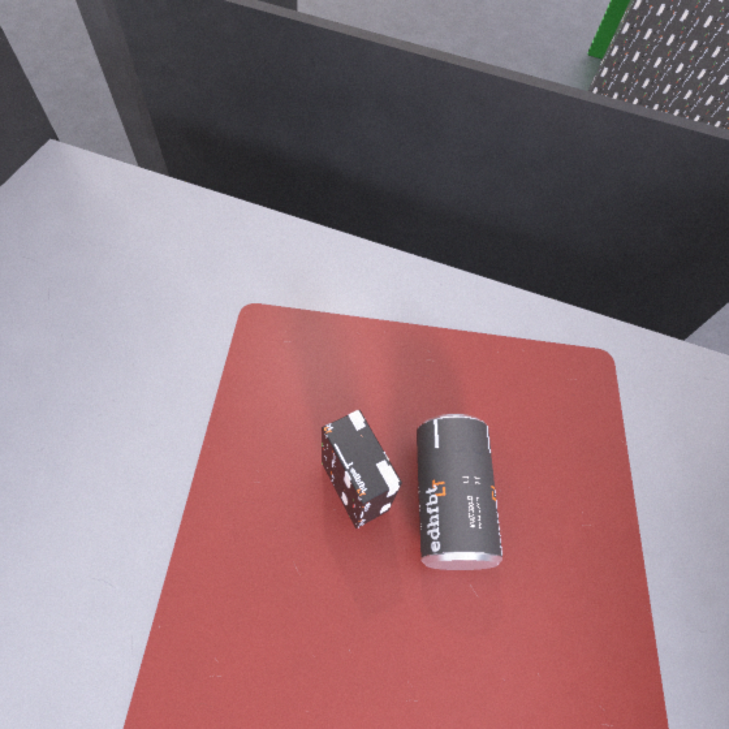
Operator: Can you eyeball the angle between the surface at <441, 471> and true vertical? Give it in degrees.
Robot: 56°
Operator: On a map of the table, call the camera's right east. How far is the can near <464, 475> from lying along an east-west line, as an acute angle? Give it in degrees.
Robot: 89°
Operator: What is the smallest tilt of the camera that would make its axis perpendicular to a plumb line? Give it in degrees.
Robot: 61°
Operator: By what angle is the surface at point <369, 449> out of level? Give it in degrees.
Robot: 0°
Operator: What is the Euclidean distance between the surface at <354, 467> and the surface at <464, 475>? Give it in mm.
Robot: 95 millimeters
